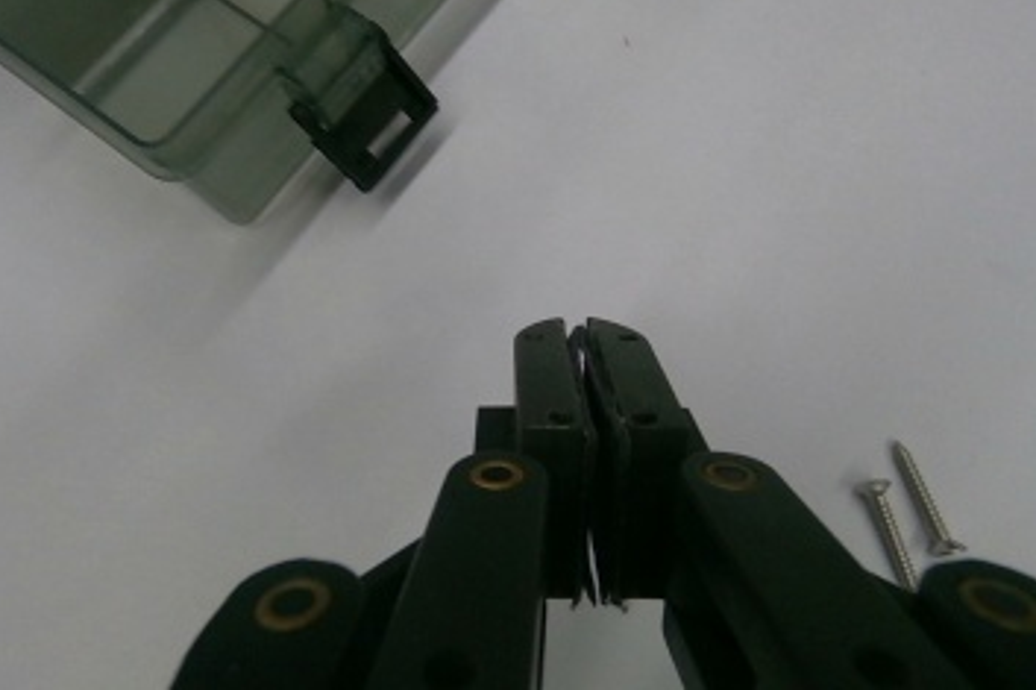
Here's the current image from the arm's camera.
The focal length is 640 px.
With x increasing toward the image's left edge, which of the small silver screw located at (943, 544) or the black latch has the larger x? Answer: the black latch
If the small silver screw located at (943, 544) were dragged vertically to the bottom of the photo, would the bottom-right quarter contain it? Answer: yes
